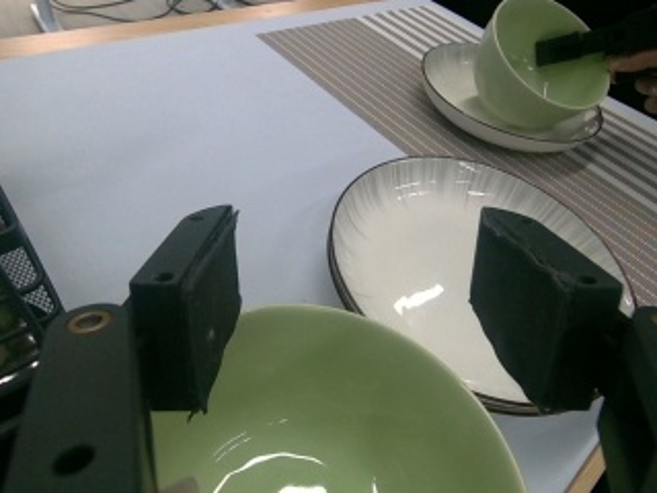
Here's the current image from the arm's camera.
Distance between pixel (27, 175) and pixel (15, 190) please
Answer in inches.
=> About 0.6 inches, straight-line.
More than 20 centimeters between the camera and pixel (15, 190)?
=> Yes
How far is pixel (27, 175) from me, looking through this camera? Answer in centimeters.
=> 29.8 centimeters from the camera.
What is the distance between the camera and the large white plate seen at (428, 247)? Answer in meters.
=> Roughly 0.297 meters.
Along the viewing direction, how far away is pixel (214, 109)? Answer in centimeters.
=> About 38.3 centimeters.
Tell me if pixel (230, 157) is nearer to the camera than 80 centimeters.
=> Yes
